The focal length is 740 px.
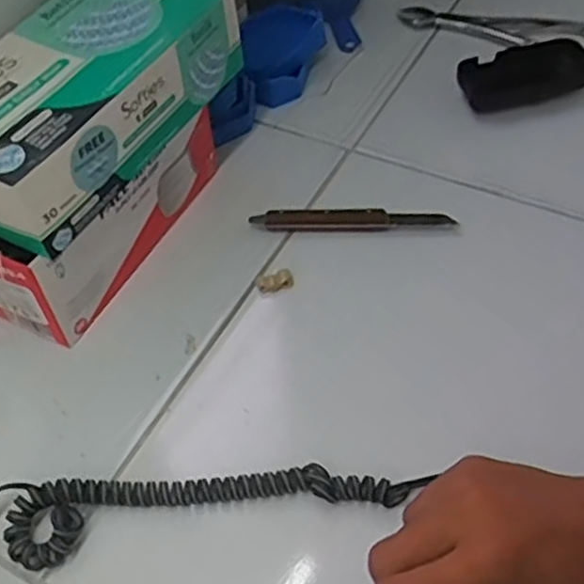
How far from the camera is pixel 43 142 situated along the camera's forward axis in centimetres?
41.2

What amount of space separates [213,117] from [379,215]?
15.2 centimetres

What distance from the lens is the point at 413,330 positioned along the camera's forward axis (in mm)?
649

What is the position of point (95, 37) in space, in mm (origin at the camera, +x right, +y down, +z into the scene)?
(-126, -163, 478)

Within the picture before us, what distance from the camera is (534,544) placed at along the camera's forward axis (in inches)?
12.53

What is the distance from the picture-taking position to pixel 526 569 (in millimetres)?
316

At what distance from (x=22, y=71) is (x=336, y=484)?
0.32 meters

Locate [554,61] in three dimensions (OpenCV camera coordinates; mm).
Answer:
(215, -189, 635)

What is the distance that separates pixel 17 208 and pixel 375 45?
0.41m

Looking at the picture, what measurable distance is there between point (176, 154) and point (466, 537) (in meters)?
0.34

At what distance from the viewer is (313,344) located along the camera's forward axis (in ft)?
2.23

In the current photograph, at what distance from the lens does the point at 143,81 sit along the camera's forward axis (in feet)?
1.47

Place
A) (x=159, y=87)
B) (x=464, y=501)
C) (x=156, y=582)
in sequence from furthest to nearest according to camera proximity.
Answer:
(x=159, y=87), (x=156, y=582), (x=464, y=501)

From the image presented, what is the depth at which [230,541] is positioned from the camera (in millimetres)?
411

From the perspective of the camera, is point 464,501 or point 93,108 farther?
point 93,108

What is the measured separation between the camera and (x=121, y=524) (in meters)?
0.42

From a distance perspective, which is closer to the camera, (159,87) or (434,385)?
(159,87)

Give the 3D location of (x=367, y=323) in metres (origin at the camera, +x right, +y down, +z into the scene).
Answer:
(0.066, 0.028, 0.659)

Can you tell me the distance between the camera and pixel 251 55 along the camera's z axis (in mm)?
639

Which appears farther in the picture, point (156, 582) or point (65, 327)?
point (65, 327)

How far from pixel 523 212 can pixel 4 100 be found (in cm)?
37.1

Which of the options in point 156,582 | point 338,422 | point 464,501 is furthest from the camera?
point 338,422

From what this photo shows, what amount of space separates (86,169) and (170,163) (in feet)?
0.36
